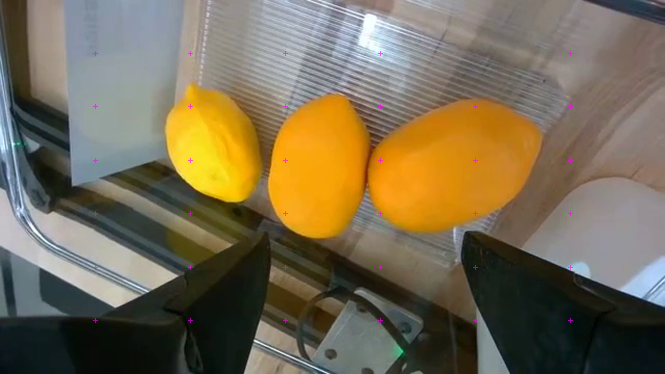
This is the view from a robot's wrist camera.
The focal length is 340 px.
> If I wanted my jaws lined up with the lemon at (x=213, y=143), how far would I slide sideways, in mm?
76 left
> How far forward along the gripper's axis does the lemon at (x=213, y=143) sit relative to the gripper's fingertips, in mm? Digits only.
81
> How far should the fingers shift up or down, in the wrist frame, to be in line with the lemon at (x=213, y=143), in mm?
17 up
